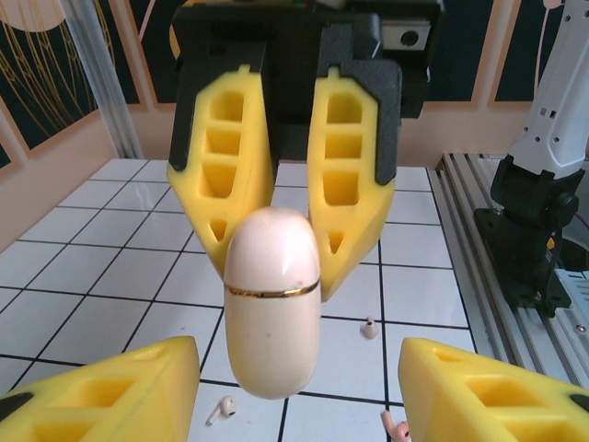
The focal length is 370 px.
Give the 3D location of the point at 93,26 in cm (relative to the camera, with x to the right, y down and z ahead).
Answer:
(-39.6, -39.1, 71.6)

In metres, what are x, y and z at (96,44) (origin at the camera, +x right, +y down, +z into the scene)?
(-0.400, -0.363, 0.734)

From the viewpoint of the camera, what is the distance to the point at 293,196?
0.669 metres

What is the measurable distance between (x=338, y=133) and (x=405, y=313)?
38.6 cm

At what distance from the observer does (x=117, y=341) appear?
0.436 m

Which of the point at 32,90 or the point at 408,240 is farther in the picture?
the point at 32,90

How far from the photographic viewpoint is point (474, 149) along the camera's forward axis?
2.486ft

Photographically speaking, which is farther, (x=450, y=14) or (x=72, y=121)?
(x=72, y=121)

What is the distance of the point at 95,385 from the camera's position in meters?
0.068

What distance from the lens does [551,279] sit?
46.1 centimetres

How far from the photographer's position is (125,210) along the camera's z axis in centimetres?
66.3

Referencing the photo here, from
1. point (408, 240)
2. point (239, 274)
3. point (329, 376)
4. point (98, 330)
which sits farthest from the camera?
point (408, 240)

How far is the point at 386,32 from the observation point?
0.130 m

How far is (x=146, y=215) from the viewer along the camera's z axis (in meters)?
0.646

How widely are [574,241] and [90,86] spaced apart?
93.4 cm

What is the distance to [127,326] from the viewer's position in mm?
454

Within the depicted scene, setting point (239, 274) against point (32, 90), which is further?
point (32, 90)

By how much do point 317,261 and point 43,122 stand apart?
758 millimetres

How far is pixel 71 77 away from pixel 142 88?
0.135m

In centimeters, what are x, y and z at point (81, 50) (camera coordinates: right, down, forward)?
(-42.7, -34.9, 72.8)

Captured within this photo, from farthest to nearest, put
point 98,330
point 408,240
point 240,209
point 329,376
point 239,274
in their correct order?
point 408,240 → point 98,330 → point 329,376 → point 240,209 → point 239,274

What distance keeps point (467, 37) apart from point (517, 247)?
396mm
